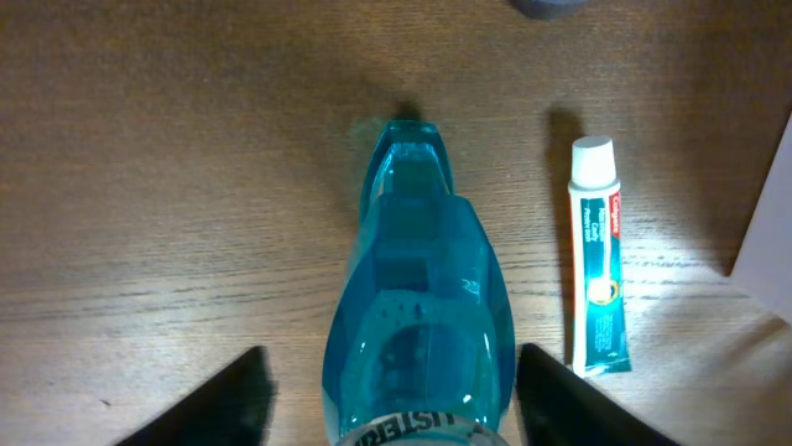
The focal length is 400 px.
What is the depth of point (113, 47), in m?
0.172
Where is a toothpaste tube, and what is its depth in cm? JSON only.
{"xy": [598, 273], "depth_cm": 19.5}
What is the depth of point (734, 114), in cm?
18.3
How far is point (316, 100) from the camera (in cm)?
18.1
